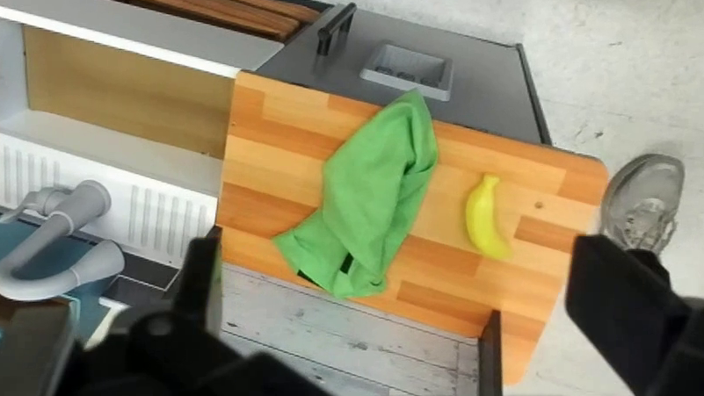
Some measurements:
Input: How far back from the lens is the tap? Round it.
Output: approximately 0.68 m
